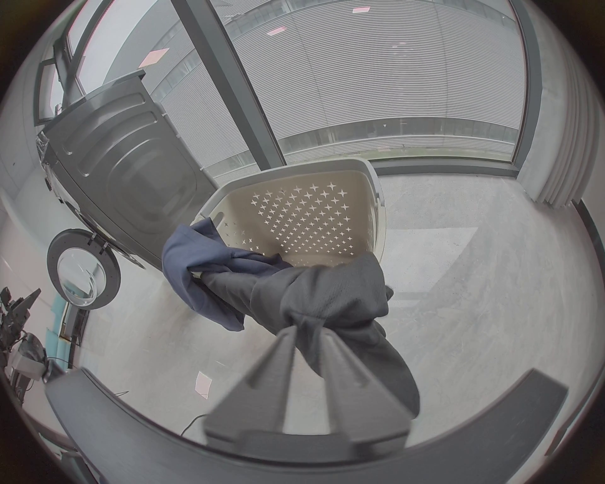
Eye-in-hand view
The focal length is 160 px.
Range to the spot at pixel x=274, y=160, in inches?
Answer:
Roughly 31.3 in.
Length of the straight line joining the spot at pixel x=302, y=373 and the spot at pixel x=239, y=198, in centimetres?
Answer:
Straight line: 50.7 cm.
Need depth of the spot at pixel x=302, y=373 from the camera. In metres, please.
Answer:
I'd say 0.373 m.
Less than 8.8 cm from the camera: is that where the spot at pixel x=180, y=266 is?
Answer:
No
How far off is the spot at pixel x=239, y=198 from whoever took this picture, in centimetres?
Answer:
It's about 41.5 cm away.
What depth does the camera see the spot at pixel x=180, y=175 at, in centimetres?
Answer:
Roughly 45.3 cm.
